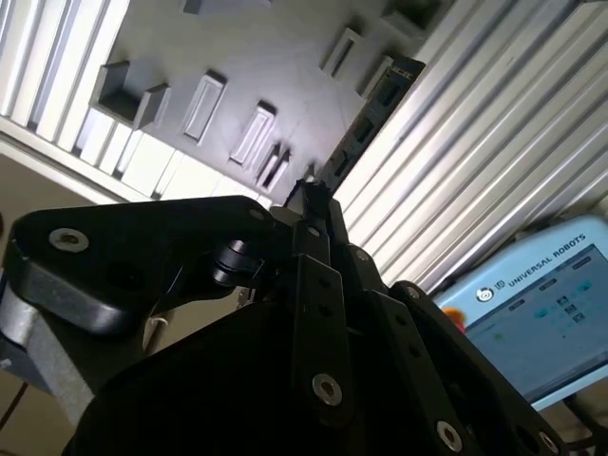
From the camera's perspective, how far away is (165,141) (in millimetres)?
329

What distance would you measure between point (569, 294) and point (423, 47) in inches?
11.32

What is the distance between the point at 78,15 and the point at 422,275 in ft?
1.28

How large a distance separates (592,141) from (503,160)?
0.08m

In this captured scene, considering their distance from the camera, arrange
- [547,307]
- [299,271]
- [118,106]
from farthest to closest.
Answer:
1. [547,307]
2. [118,106]
3. [299,271]

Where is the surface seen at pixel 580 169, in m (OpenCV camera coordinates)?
(0.259, -0.054, 0.347)

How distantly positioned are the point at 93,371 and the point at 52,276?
18 mm

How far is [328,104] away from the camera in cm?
31.4

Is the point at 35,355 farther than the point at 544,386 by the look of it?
No

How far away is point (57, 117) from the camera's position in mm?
328

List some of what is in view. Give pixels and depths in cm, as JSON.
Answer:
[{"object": "ram", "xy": [366, 123], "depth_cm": 14.7}, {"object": "holder plate", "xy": [285, 66], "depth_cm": 30.0}]

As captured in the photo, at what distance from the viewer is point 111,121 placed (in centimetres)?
32.8

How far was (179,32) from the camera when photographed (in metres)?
0.29

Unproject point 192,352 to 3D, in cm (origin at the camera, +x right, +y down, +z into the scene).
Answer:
(-2.0, 2.3, 6.8)

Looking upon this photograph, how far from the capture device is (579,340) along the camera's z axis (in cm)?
41.0

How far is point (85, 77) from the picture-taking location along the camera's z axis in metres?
0.31

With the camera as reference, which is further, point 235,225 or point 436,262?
point 436,262

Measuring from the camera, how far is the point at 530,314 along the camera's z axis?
0.39 meters
